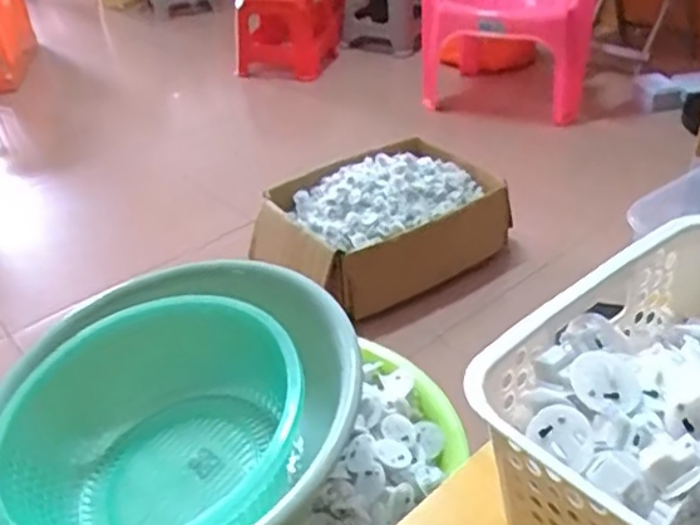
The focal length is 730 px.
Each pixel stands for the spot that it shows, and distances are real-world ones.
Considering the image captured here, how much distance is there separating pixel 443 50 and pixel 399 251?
1553 mm

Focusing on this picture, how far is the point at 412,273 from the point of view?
1.453 metres

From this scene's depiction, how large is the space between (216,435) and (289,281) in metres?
0.149

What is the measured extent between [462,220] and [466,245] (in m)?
0.059

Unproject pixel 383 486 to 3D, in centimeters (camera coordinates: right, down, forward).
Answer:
(2.7, 18.0, 58.5)

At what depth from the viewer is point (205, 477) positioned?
1.916 feet

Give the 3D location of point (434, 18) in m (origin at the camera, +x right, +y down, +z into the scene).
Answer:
(0.303, -0.874, 2.601)

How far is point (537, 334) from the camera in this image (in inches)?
14.61

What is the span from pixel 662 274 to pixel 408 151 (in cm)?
126.2

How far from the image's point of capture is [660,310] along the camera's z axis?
445mm

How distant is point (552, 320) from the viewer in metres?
0.378

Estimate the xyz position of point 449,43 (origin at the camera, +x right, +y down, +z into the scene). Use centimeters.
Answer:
(36.4, -79.9, 265.0)

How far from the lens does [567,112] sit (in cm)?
226.2

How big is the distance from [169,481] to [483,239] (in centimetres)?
109.6

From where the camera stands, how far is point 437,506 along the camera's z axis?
0.416 meters

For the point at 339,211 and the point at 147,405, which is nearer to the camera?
the point at 147,405

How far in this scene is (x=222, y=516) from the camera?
18.32 inches

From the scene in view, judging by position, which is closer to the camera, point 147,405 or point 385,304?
point 147,405

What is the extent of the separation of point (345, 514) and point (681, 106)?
2128 mm

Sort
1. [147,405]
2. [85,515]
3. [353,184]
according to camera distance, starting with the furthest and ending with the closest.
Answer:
[353,184] → [147,405] → [85,515]

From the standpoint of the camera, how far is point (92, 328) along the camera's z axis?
628 millimetres

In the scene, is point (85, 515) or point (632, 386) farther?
point (85, 515)

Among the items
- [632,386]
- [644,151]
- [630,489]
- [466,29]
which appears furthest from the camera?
[466,29]
